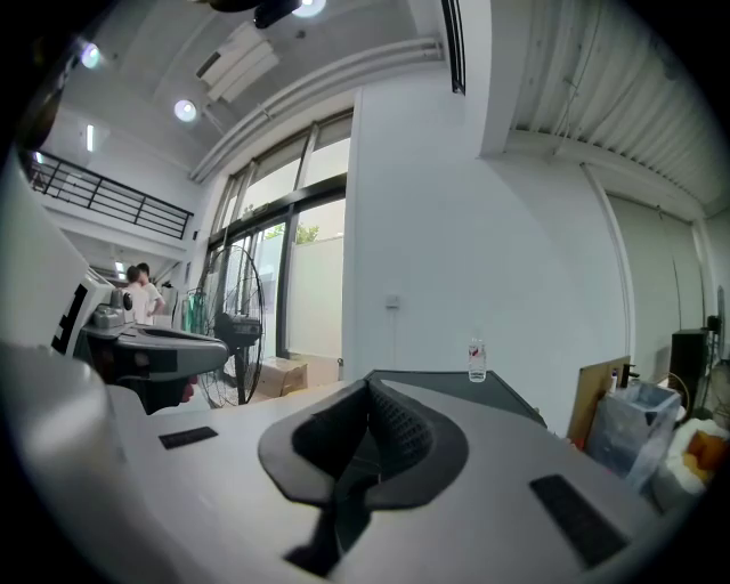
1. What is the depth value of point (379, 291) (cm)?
132.7cm
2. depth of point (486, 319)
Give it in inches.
40.7in
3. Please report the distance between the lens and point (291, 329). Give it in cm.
198.0cm
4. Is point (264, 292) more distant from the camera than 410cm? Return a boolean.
false
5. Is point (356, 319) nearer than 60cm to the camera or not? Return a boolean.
false
